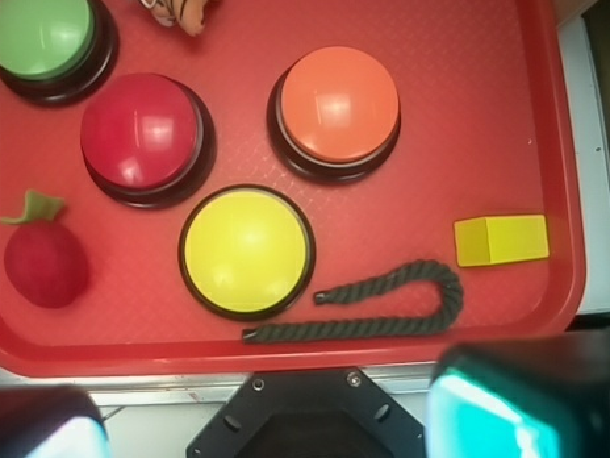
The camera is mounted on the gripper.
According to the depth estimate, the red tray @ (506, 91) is 32.2 cm from the camera.
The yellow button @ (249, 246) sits 25.3 cm from the camera.
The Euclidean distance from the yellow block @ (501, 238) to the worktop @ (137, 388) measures 26.1 cm.
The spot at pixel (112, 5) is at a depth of 30.6 cm.
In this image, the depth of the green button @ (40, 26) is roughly 26.2 cm.
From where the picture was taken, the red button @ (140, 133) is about 25.8 cm away.
